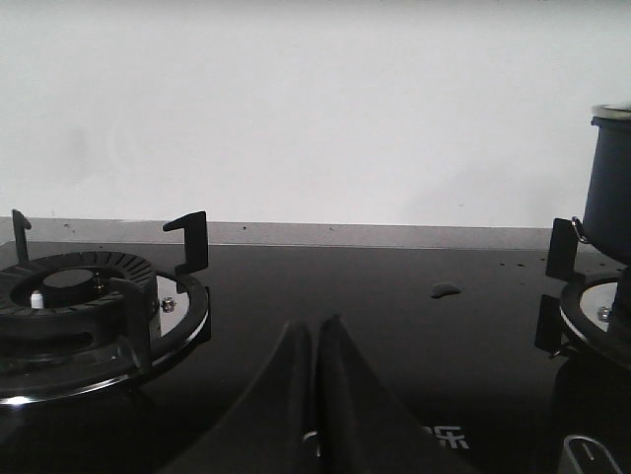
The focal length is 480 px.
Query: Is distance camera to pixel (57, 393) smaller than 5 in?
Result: no
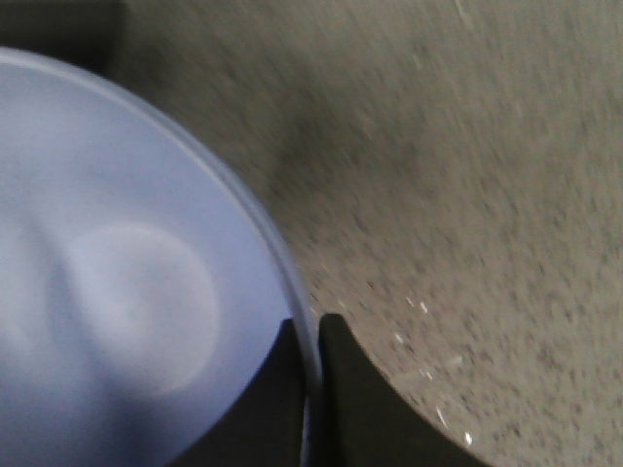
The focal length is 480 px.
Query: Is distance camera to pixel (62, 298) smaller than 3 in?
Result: no
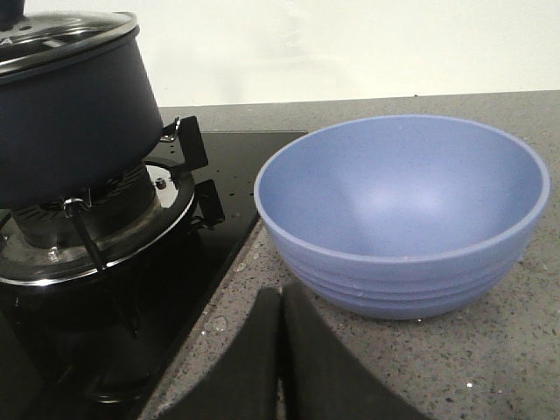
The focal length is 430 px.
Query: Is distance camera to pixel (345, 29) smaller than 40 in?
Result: yes
